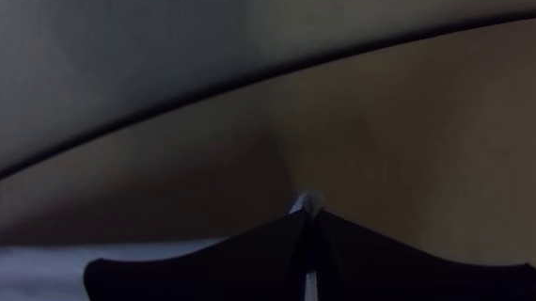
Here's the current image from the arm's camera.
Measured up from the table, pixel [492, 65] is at 0.0 centimetres.
